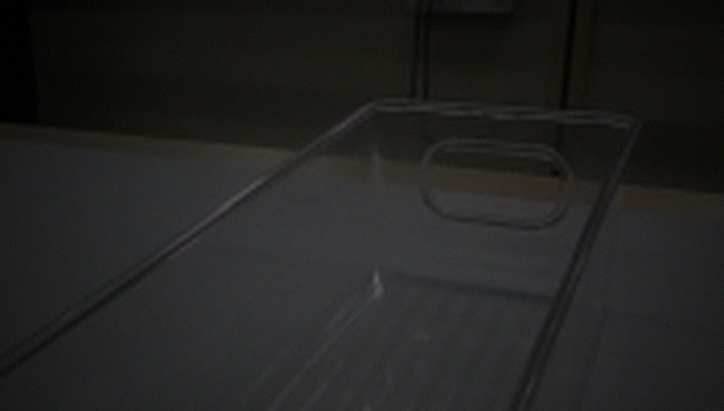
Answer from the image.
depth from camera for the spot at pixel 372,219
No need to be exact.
366 millimetres.
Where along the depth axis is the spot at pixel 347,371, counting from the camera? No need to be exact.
307 millimetres.
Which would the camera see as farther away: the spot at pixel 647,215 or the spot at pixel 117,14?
The spot at pixel 117,14.
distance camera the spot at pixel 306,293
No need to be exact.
310 millimetres.
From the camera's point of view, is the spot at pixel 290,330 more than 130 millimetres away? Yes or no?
Yes.
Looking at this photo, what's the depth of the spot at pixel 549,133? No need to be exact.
340 millimetres.
